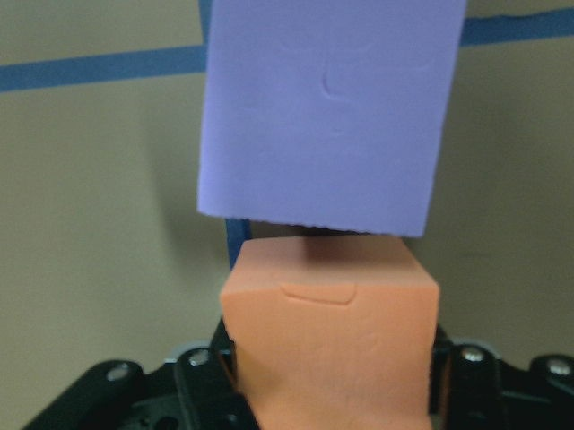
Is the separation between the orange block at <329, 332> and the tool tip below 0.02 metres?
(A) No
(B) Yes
A
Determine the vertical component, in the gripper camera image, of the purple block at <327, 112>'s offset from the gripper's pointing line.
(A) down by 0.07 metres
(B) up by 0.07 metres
B
